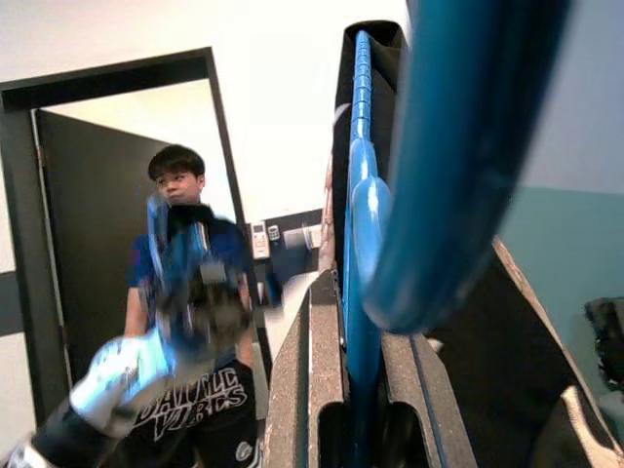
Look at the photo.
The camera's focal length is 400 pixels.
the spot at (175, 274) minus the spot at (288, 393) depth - 21.2 cm
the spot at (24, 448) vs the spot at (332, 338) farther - the spot at (24, 448)
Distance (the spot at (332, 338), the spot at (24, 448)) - 34.7 cm
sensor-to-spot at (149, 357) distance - 30.7 cm
